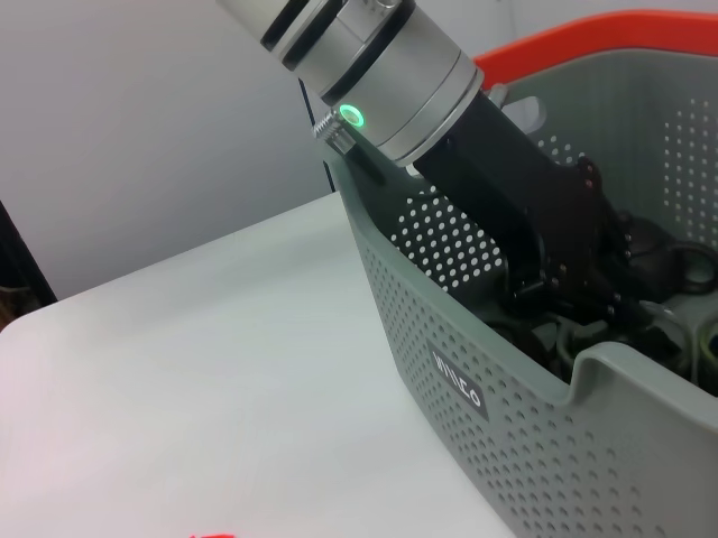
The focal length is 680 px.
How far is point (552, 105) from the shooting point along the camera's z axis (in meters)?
0.499

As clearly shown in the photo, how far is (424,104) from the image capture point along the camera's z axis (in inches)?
12.54

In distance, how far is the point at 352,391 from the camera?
50.6 cm

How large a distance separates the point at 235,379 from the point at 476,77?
0.333m

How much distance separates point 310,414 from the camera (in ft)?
1.632

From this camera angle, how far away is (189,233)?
94.5 cm

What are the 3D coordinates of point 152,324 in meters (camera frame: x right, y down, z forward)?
(-0.209, 0.050, 0.667)

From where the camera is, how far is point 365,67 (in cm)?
30.7

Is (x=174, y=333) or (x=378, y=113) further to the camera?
(x=174, y=333)

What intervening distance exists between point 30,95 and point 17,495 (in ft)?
1.645

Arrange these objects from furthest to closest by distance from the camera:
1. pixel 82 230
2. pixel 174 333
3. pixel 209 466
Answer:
pixel 82 230 → pixel 174 333 → pixel 209 466

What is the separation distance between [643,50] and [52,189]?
0.701 meters

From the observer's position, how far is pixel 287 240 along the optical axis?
0.747 meters

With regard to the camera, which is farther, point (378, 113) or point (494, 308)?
point (494, 308)

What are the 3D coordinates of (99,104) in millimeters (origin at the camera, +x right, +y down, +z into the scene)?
(-327, -207, 843)

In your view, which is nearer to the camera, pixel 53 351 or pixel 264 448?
pixel 264 448

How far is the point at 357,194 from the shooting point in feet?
1.251

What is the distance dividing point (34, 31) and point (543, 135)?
1.996 ft

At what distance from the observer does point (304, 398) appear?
1.686ft

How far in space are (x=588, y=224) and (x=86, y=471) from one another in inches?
15.60

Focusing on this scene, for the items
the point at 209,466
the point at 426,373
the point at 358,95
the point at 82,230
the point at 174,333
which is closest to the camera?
the point at 358,95

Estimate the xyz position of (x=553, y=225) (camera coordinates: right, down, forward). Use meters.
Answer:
(0.097, -0.025, 0.354)

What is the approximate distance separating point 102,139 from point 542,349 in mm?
647
